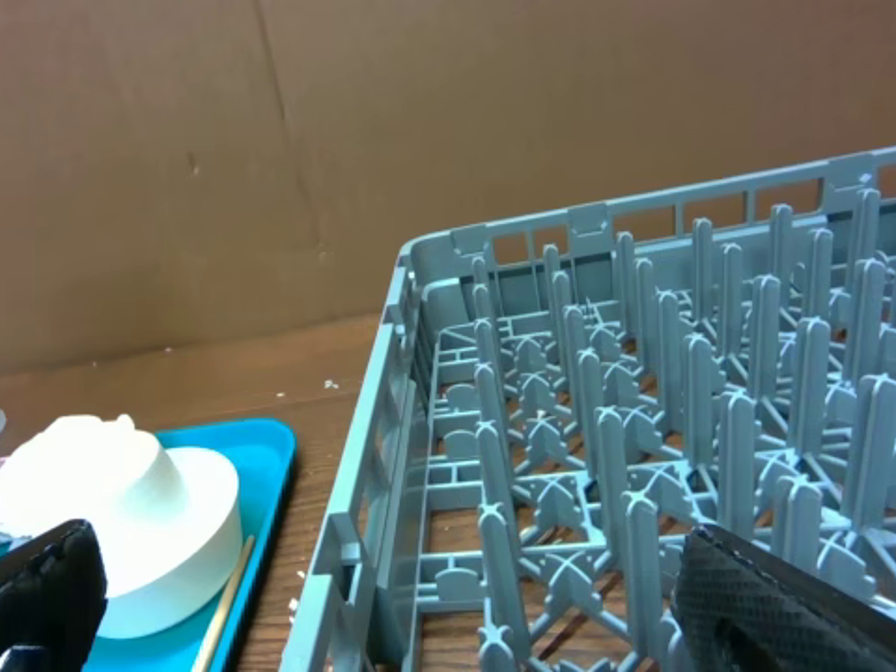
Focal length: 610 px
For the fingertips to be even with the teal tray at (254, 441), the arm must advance 31.7 cm.
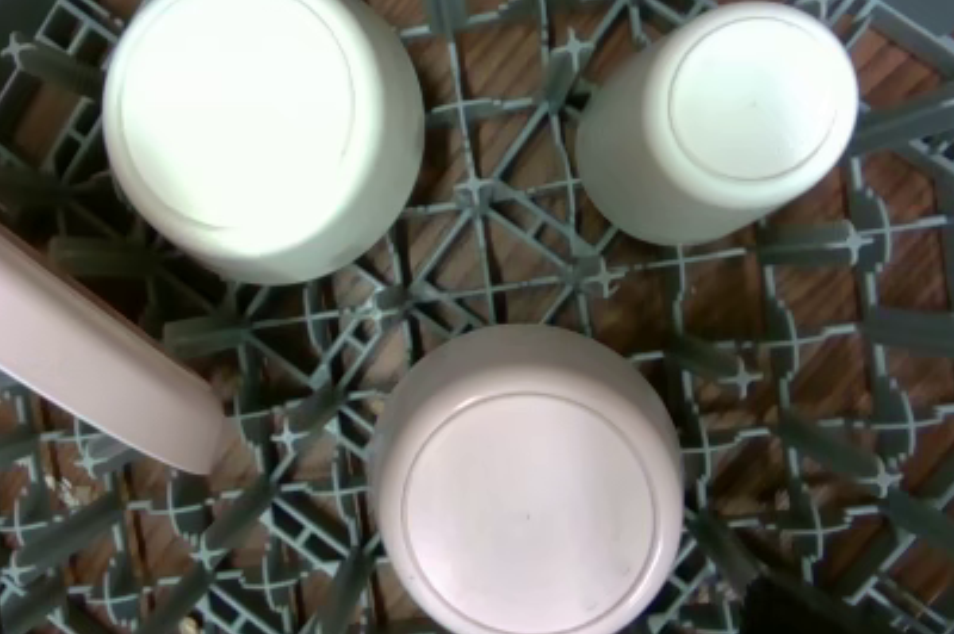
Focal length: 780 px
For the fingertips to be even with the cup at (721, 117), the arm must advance 14.7 cm.
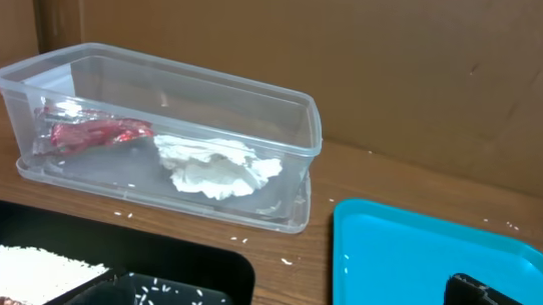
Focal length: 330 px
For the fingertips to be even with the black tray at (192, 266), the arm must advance 13.5 cm.
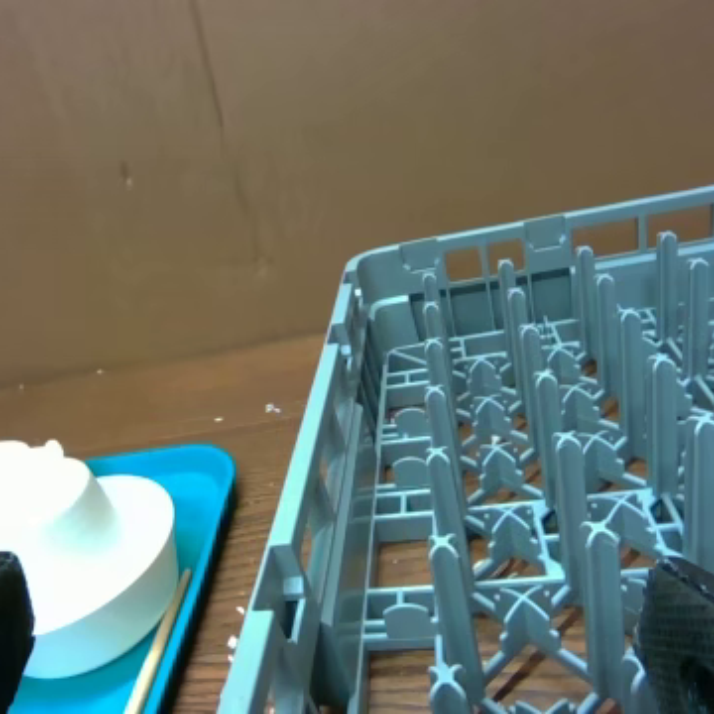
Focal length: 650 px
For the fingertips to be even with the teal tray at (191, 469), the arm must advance 31.7 cm.
